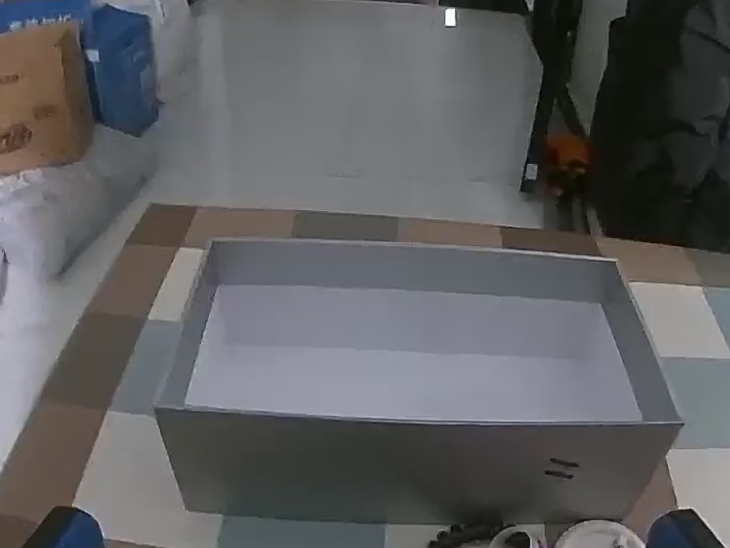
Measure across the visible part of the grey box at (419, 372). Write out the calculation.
Actual size ≈ 11.6 cm
Endpoints: (415, 522), (424, 246)
Apparent size = sqrt((424 - 415)^2 + (522 - 246)^2) = 276 px
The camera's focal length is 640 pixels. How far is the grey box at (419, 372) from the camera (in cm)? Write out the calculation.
Distance from the camera = focal length * actual size / apparent size = 640 * 11.6 / 276 = 26.9 cm
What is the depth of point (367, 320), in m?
0.295
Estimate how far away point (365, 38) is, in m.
1.919
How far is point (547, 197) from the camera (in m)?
1.218
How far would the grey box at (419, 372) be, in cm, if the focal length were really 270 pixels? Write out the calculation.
Distance from the camera = focal length * actual size / apparent size = 270 * 11.6 / 276 = 11.3 cm
